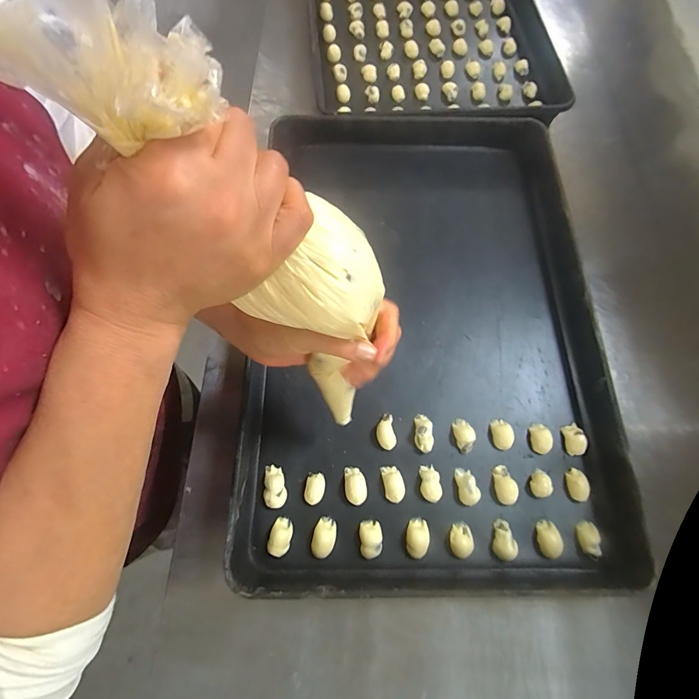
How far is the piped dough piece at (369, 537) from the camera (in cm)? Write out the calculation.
Endpoints: (369, 520), (372, 559)
Physical span ~ 3.9 cm
Span in the image = sqrt((372 - 369)**2 + (559 - 520)**2) = 39 px
Focal length ~ 380 px
Depth = focal length * physical span / span in the image = 380 * 3.9 / 39 = 38.0 cm
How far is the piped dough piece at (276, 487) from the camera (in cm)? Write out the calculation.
Endpoints: (274, 464), (274, 509)
Physical span ~ 4.6 cm
Span in the image = 509 - 464 = 45 px
Depth = focal length * physical span / span in the image = 380 * 4.6 / 45 = 38.8 cm
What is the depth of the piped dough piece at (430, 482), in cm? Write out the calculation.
Endpoints: (430, 466), (431, 503)
Physical span ~ 4.0 cm
Span in the image = sqrt((431 - 430)**2 + (503 - 466)**2) = 37 px
Depth = focal length * physical span / span in the image = 380 * 4.0 / 37 = 41.1 cm
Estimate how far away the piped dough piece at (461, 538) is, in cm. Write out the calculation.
Endpoints: (461, 522), (461, 559)
Physical span ~ 3.7 cm
Span in the image = 559 - 522 = 37 px
Depth = focal length * physical span / span in the image = 380 * 3.7 / 37 = 38.0 cm
